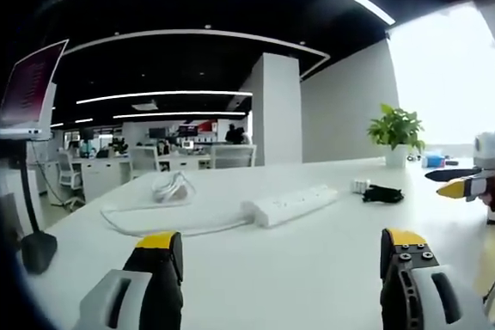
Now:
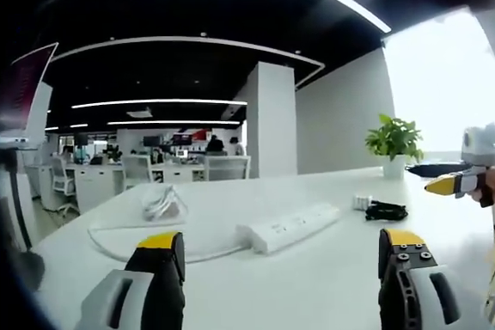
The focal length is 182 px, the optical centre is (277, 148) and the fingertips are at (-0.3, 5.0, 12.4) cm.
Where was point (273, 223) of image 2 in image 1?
[275, 200]
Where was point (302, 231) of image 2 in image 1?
[303, 208]
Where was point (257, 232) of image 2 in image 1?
[259, 206]
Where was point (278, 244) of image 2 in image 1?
[278, 218]
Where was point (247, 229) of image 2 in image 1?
[251, 206]
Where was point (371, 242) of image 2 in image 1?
[368, 224]
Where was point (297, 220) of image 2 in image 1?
[297, 198]
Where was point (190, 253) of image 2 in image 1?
[197, 226]
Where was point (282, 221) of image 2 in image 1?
[283, 198]
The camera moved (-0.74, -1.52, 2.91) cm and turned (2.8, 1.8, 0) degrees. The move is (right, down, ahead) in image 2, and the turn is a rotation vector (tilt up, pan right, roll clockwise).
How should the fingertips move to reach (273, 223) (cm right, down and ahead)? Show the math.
In image 1: (275, 200)
Lens distortion: too large to triangulate
Estimated depth ≈ 28.6 cm
Right of the camera ≈ -0.5 cm
Down from the camera ≈ 12.6 cm
From the fingertips = (right, down, depth) - fingertips = (-0.5, 12.6, 28.6) - (-0.3, 5.0, 12.4) = (-0.2, 7.6, 16.2) cm
Between the fingers? no
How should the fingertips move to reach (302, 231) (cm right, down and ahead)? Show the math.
In image 1: (303, 208)
Lens distortion: too large to triangulate
Estimated depth ≈ 28.9 cm
Right of the camera ≈ 4.5 cm
Down from the camera ≈ 14.4 cm
From the fingertips = (right, down, depth) - fingertips = (4.5, 14.4, 28.9) - (-0.3, 5.0, 12.4) = (4.8, 9.4, 16.5) cm
Between the fingers? no
